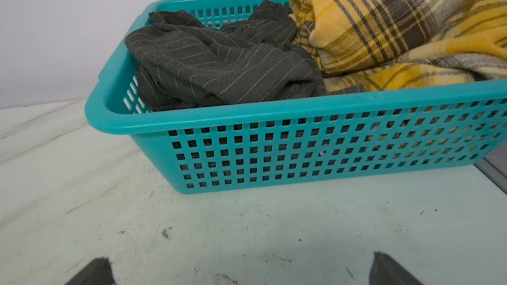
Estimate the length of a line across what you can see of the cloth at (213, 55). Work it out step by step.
Real size ≈ 15.6 cm
Endpoints: (137, 64), (299, 47)
Apparent size = √((299 - 137)² + (64 - 47)²) = 163 px
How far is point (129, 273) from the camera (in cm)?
19.4
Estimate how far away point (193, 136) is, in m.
0.18
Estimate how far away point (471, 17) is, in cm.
22.3
